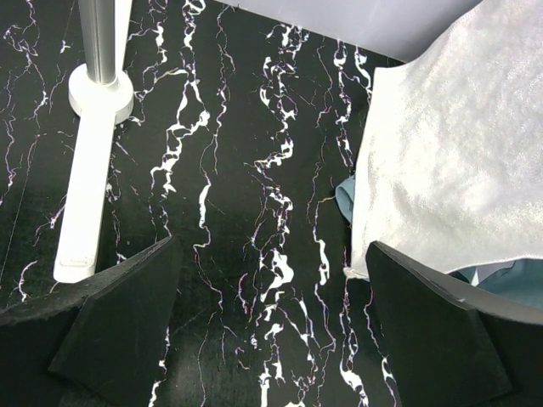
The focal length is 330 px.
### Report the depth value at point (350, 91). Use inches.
19.3in

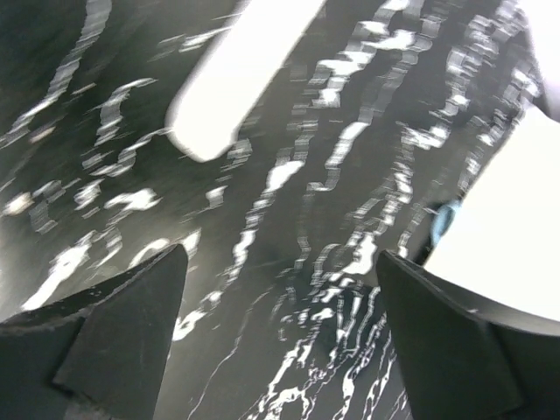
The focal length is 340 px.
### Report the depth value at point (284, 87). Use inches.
9.3in

